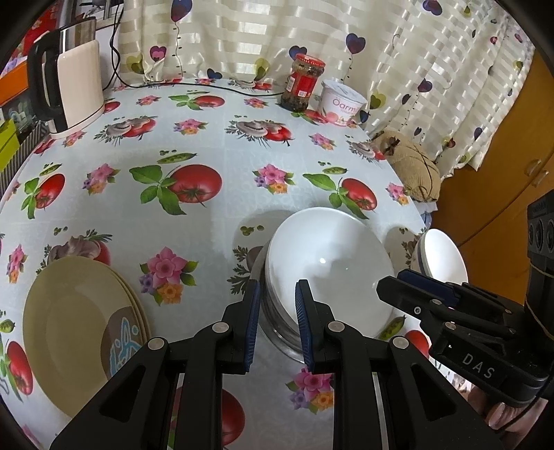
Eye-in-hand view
**is the surface at 377,244 closer than 7.7 centimeters to the camera**
nope

**The surface at 138,151 and the surface at 318,162: which is further from the camera?**
the surface at 318,162

**Relative to the camera, is the surface at 408,243 nearer than the surface at 127,148?**
nope

**Which is the closer of the two, the surface at 253,308 or the surface at 222,109?**
the surface at 253,308

